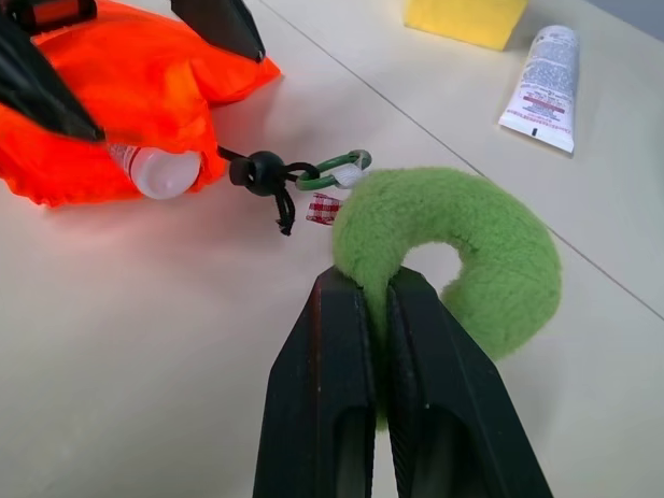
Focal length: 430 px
Q: I'd like the distance from the camera to the point at (68, 235). In metres, please.
A: It's roughly 0.201 m from the lens.
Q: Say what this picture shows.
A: A dark gripper holds a fuzzy green curved object above a pale surface, with an orange bag, a white tube and a yellow object nearby.
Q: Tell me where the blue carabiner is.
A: The carabiner is green, not blue, and it's next to the black cord toggle, just above the fuzzy object's left side.
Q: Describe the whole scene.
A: A gripper with dark jaws is pinching a soft, fuzzy green object over a pale surface crossed by a thin dark line. At the upper left, another dark gripper or tool is over a bright orange bag with a white-capped container poking out, and a black cord toggle and a green carabiner lie beside it. A white tube and part of a yellow object are near the top right.
